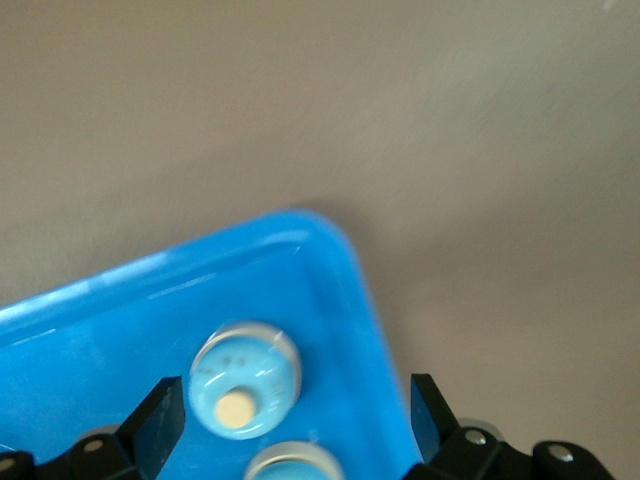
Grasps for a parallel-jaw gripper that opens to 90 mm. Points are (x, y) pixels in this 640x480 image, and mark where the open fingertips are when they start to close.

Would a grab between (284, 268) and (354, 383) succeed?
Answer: No

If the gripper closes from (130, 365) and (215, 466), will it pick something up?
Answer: No

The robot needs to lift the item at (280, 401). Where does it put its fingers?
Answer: [[178, 348], [312, 394]]

